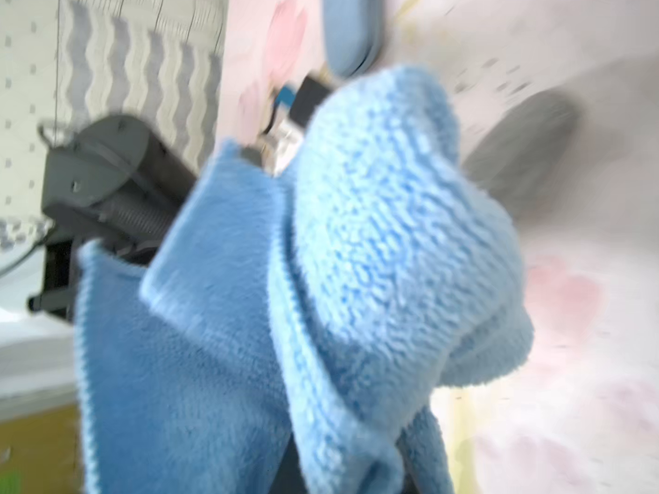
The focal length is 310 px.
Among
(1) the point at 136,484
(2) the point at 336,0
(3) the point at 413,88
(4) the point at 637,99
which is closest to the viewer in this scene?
(3) the point at 413,88

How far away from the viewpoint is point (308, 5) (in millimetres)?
395

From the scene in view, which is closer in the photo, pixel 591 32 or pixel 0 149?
pixel 591 32

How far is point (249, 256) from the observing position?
7.5cm

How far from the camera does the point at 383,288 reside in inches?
2.12

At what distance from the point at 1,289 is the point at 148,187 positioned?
6.02 inches

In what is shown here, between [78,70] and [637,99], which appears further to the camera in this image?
[78,70]

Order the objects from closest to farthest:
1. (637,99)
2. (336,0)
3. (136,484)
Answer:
(136,484) → (637,99) → (336,0)

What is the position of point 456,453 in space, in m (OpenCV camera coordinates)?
(0.098, 0.148, 0.246)

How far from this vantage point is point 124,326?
0.082 m

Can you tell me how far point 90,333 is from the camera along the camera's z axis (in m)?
0.079

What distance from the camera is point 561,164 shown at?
0.612ft

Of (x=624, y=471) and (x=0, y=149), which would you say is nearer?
(x=624, y=471)

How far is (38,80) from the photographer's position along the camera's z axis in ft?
1.709

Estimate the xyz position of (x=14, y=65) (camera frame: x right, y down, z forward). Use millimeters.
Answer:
(-504, -272, 503)

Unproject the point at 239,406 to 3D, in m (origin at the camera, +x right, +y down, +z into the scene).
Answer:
(-0.023, 0.038, 0.083)

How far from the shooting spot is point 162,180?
18.4 centimetres

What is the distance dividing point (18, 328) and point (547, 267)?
1.185 feet

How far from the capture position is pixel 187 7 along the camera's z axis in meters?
0.603

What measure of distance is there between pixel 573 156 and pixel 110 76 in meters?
0.708

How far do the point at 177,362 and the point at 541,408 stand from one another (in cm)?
22.0

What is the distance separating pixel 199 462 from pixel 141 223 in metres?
0.142
